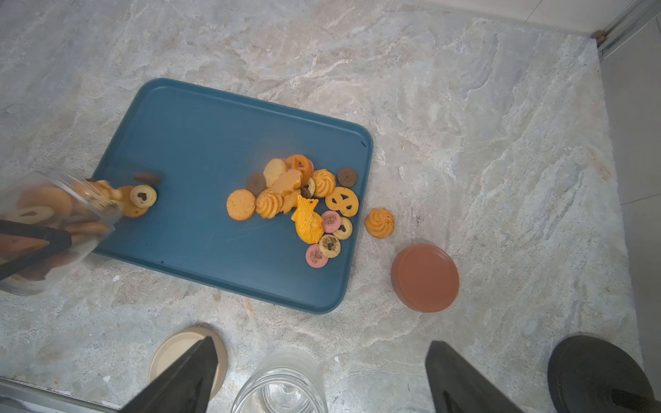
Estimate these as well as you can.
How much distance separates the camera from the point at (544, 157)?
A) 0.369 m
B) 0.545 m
A
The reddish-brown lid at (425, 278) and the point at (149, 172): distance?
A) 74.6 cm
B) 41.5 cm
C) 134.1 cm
B
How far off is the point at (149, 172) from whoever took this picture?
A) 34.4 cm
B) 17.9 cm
A
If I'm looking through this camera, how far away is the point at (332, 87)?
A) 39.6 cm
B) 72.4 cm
A
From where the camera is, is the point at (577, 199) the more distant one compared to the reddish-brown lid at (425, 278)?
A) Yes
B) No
A
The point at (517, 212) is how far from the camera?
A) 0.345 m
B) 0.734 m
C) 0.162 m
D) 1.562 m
A
